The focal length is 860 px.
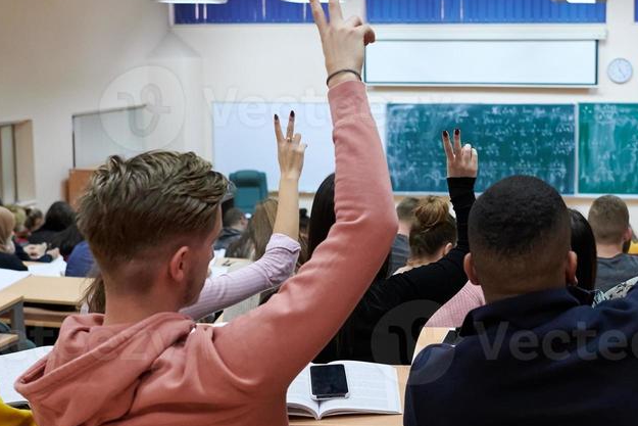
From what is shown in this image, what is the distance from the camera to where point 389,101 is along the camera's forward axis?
32.7 ft

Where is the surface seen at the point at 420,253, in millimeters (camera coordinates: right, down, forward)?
(326, 130, 2759)

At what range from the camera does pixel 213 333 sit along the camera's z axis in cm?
129

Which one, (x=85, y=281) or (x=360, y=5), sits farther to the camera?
(x=360, y=5)

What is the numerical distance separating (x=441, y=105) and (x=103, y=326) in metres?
8.73

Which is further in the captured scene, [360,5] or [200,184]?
[360,5]

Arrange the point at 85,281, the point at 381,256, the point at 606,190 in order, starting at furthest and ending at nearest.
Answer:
the point at 606,190 → the point at 85,281 → the point at 381,256

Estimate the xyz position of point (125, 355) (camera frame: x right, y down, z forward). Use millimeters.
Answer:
(-257, 191, 1275)

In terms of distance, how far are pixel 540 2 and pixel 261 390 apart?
344 inches

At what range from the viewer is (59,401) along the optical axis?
1.29 meters

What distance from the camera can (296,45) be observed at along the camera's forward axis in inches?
408

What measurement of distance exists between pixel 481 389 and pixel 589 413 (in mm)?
165

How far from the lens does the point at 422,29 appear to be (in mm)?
9703

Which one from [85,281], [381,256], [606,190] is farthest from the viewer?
[606,190]

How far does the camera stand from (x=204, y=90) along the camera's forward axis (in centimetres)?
1084

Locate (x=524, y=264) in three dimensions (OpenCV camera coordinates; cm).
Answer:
(32, 8, 131)

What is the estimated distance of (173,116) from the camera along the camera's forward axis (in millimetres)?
10644

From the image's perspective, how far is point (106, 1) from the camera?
9607 mm

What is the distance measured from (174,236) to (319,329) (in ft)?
0.88

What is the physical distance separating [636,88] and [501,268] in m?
8.52

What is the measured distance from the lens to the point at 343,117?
1.23 m

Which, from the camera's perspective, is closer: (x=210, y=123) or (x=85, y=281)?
(x=85, y=281)

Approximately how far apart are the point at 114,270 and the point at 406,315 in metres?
1.08
